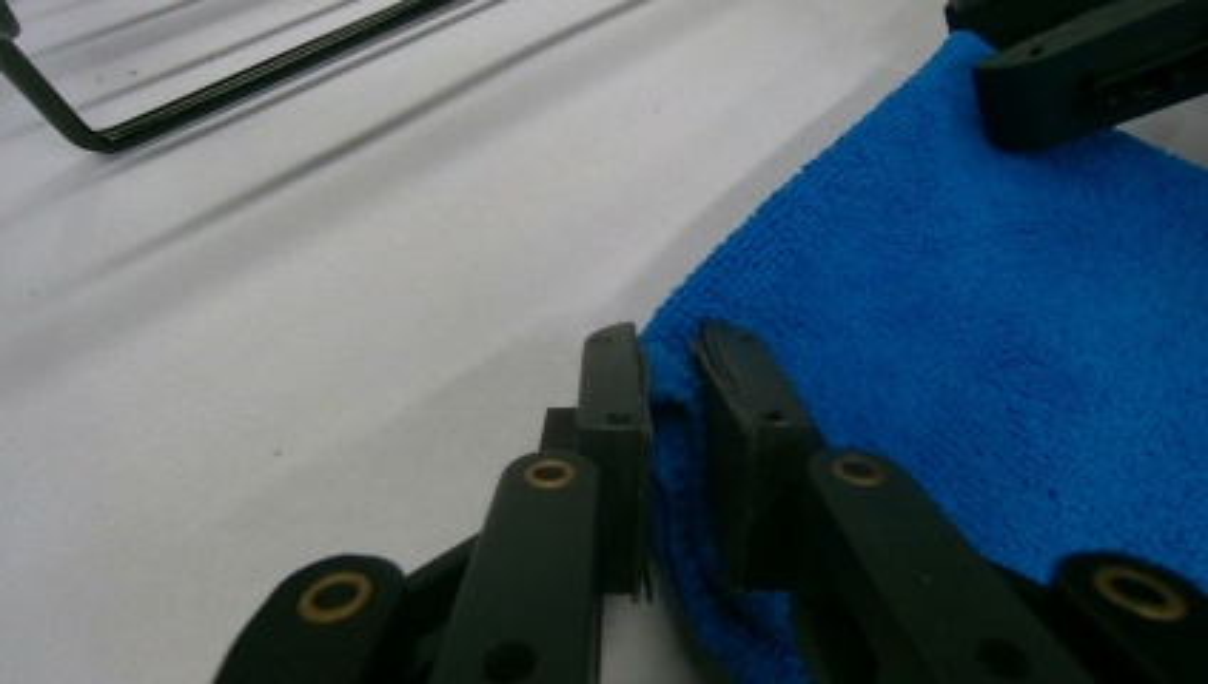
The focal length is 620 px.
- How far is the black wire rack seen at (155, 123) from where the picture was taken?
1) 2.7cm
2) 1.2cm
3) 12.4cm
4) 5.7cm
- 3
